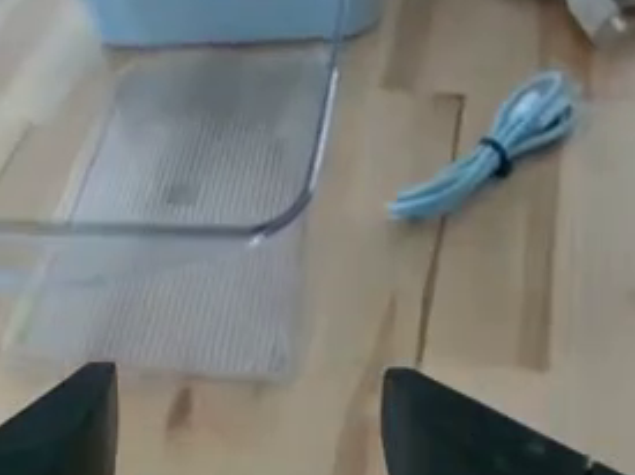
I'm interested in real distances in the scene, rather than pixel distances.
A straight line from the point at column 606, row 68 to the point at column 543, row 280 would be 14.1 centimeters long.
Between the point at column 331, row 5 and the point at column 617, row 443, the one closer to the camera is the point at column 617, row 443.
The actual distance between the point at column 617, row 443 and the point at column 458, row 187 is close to 11.9 centimeters.
